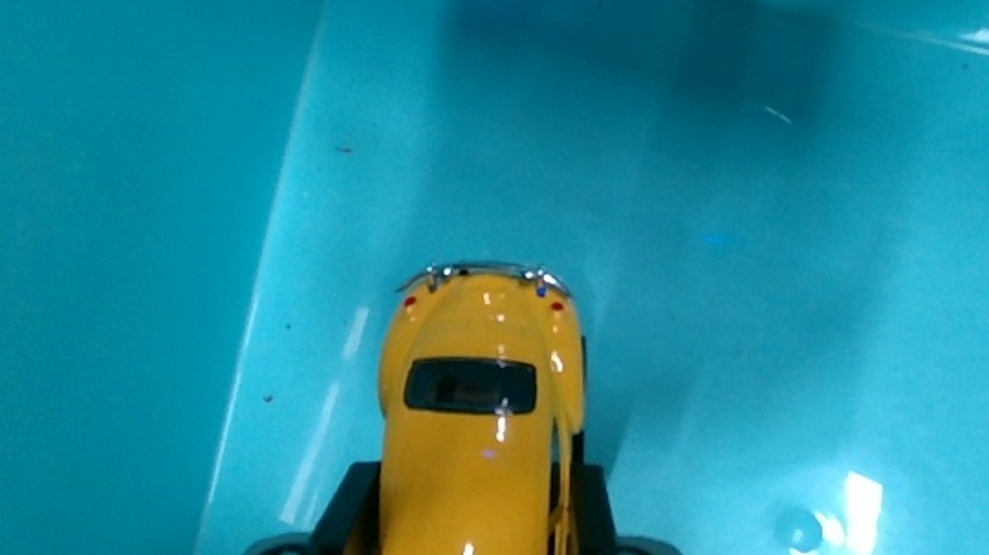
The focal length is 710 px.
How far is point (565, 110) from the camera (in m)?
0.172
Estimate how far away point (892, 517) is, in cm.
15.8
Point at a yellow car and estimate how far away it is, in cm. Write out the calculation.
Position in the image: (478, 484)
Opposite edges: (380, 474), (577, 476)
Size in pixels = √((577 − 380)² + (476 − 474)²) = 197 px
Physical size ≈ 4.0 cm
Distance from the camera = focal length × physical size ÷ size in pixels = 710 × 4.0 ÷ 197 = 14.4 cm
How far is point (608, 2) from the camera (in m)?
0.169
